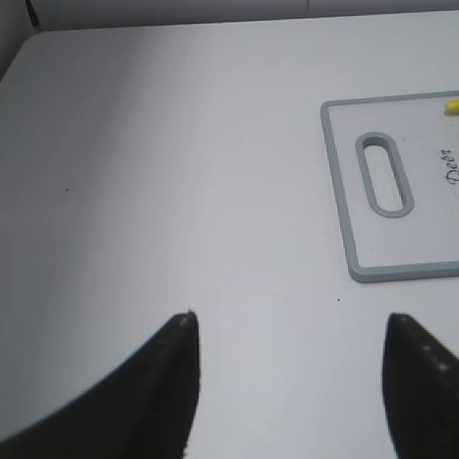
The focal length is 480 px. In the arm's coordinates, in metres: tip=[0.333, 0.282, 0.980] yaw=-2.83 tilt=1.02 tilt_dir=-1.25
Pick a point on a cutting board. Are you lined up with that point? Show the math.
Cutting board: at (358, 206)
Where the gripper would land, going straight down: below the image
Offset right in the image ≈ 0.061 m
Offset up in the image ≈ 0.231 m
Image right, in the arm's axes = (cos(yaw), sin(yaw)) = (cos(-2.83), sin(-2.83)) = (-0.952, -0.307)
Image up, in the arm's axes = (-sin(yaw), cos(yaw)) = (0.307, -0.952)
Move = offset right × image right + offset up × image up = 0.061 × (-0.952, -0.307) + 0.231 × (0.307, -0.952) = (0.013, -0.239) m
Goal = tip + move = (0.333, 0.282) + (0.013, -0.239) = (0.346, 0.043) m
Length of the move = √(0.013² + (-0.239)²) = 0.239 m
Lined up (within 0.02 m)? 0.239 ≥ 0.02, so no
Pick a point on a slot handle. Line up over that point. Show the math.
Slot handle: at (384, 174)
Where the gripper would land, going straight down: below the image
Offset right in the image ≈ 0.090 m
Offset up in the image ≈ 0.274 m
Image right, in the arm's axes = (cos(yaw), sin(yaw)) = (cos(-2.83), sin(-2.83)) = (-0.952, -0.307)
Image up, in the arm's axes = (-sin(yaw), cos(yaw)) = (0.307, -0.952)
Move = offset right × image right + offset up × image up = 0.090 × (-0.952, -0.307) + 0.274 × (0.307, -0.952) = (-0.002, -0.288) m
Goal = tip + move = (0.333, 0.282) + (-0.002, -0.288) = (0.331, -0.006) m
Length of the move = √((-0.002)² + (-0.288)²) = 0.288 m
Lined up already (within 0.02 m)? 0.288 ≥ 0.02, so no
